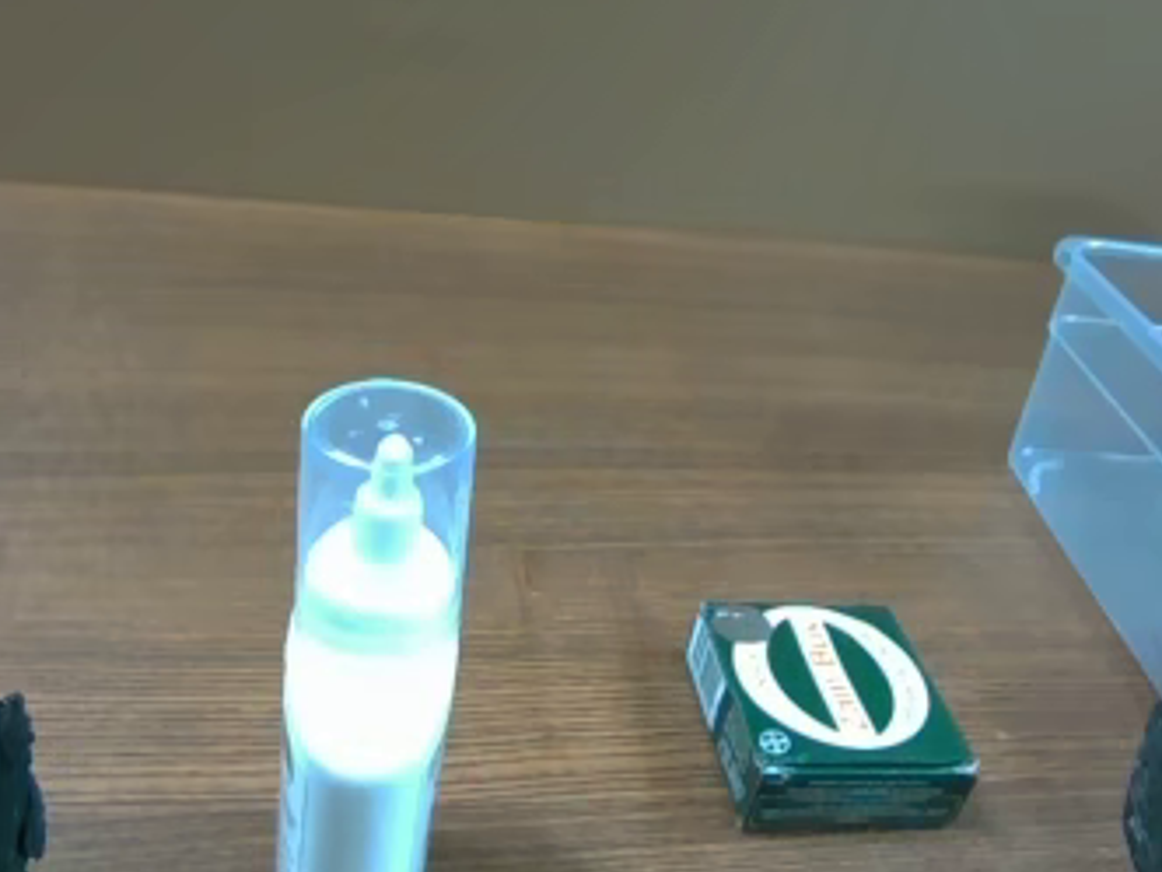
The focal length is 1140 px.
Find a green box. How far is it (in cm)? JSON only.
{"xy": [841, 744], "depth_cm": 30.1}
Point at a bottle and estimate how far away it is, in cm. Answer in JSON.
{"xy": [351, 698], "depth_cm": 18.0}
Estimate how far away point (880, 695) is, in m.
0.32
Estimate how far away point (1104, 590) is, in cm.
41.2
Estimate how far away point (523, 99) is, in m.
0.60
